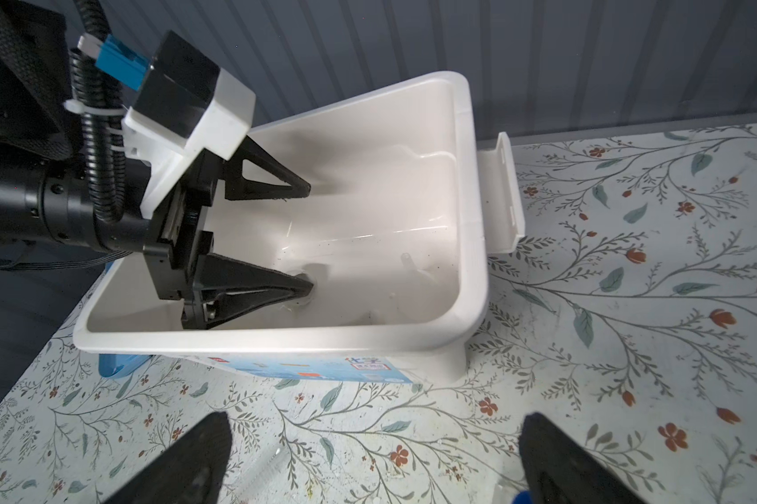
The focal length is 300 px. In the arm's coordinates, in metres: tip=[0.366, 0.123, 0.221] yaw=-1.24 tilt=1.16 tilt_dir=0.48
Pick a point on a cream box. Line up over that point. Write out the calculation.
Cream box: pixel (287, 342)
Spot straight below the gripper: (450, 478)
Offset right in the picture: about -0.062 m
Offset up in the picture: about 0.051 m
Picture right, in the arm's axes = (cos(yaw), sin(yaw)) = (cos(-1.24), sin(-1.24)) = (0.325, -0.946)
Picture up, in the arm's axes = (-sin(yaw), cos(yaw)) = (0.946, 0.325)
Move = offset right * picture right + offset up * picture up = -0.062 * (0.325, -0.946) + 0.051 * (0.946, 0.325) = (0.028, 0.075) m
Target = tip + move = (0.366, 0.123) + (0.028, 0.075) = (0.394, 0.198) m
Distance to move = sqrt(0.028^2 + 0.075^2) = 0.080 m
Lined up to begin with (within 0.02 m)? 0.080 >= 0.02, so no
